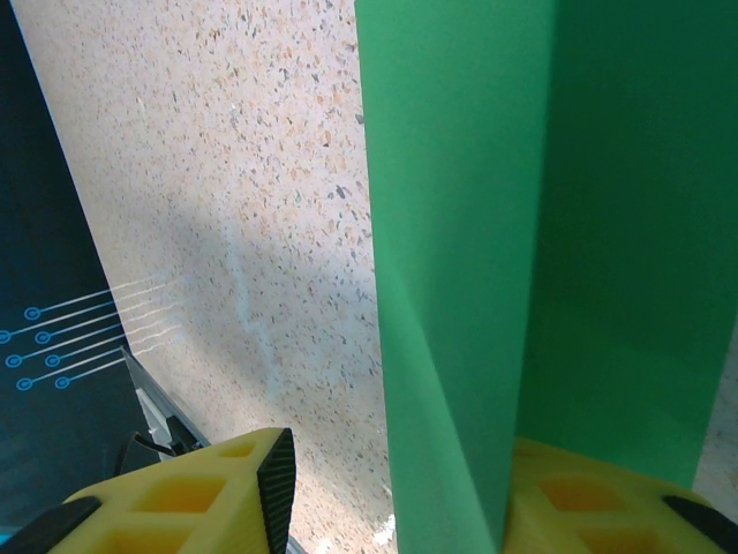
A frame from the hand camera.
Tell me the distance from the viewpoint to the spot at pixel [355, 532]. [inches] It's roughly 9.3 in from the lens.
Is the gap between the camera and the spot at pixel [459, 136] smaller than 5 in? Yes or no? Yes
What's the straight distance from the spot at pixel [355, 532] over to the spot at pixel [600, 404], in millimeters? About 180 mm apart.
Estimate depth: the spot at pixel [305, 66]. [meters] Its depth is about 0.144 m.
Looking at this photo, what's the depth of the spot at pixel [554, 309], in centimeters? Roughly 10.1 cm.
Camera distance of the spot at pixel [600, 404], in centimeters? 10.0 cm from the camera.
